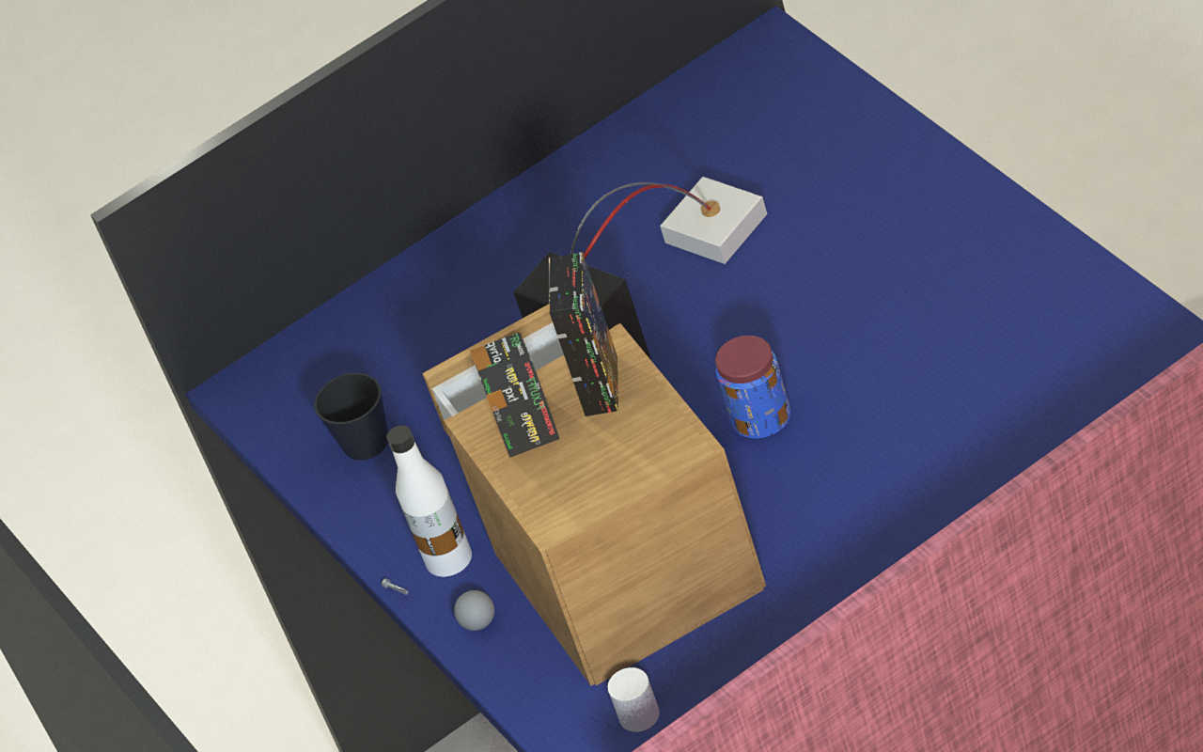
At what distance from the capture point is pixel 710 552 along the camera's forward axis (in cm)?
425.7

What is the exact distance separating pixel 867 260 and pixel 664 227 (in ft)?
0.908

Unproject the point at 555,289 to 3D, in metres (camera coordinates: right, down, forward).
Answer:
(-0.052, -0.099, 4.151)

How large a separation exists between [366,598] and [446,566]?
2.517 ft

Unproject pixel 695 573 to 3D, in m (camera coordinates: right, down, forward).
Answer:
(0.111, 0.233, 4.267)

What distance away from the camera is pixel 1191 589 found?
4.271 metres

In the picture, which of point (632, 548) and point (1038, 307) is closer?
point (632, 548)

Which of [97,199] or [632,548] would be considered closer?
[632,548]

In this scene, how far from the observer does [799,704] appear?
394.6 centimetres

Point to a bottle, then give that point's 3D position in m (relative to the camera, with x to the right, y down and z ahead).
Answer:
(428, 508), at (-0.210, 0.160, 4.385)

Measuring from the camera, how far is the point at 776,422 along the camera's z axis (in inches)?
176.89

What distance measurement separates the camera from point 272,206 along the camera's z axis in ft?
15.488

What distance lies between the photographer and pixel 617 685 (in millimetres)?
4214

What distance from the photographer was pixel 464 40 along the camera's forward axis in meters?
4.764

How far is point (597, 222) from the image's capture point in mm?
4847

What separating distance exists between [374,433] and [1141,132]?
1893 mm

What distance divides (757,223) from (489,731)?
3.526ft

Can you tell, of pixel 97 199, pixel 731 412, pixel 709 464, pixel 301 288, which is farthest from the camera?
pixel 97 199
